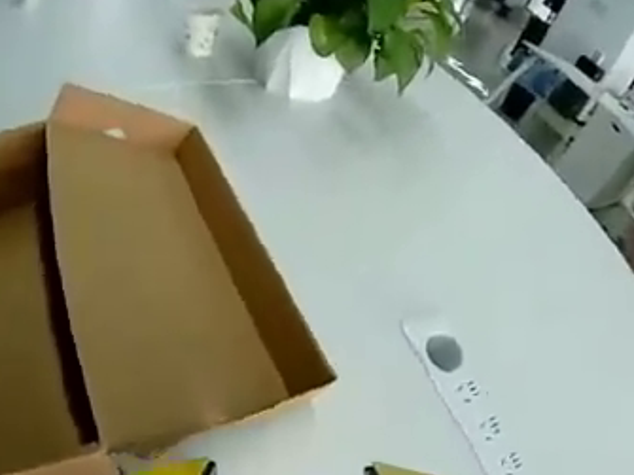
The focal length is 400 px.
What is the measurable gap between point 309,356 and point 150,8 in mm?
902

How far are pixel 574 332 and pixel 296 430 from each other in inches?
15.79

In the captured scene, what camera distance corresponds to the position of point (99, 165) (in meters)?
0.30

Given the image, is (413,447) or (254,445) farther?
(413,447)

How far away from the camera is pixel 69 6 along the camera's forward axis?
732 millimetres

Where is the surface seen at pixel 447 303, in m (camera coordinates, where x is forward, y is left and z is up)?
(0.407, -0.140, -0.068)

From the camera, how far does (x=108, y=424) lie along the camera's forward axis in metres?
0.16

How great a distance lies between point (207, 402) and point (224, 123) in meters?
0.38

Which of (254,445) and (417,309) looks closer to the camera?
(254,445)

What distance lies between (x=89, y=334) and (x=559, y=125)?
426.4cm

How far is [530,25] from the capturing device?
13.971 ft

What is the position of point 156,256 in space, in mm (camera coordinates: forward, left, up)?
(283, 120, -13)

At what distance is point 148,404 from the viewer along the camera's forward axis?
0.623 ft

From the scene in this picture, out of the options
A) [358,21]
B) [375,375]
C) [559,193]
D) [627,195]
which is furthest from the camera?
[627,195]

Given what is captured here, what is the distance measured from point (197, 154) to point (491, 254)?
1.237ft

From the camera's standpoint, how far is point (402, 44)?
1.536 feet

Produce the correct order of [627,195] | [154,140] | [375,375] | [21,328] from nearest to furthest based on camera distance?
1. [21,328]
2. [375,375]
3. [154,140]
4. [627,195]

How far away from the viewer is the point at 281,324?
0.974 feet

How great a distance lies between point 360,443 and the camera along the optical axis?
279 mm

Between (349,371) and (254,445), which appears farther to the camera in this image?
(349,371)

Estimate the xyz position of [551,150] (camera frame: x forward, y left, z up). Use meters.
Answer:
(3.238, -2.199, 0.859)

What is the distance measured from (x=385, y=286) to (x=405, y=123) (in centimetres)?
37.3

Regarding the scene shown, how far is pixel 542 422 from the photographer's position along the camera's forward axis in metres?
0.34
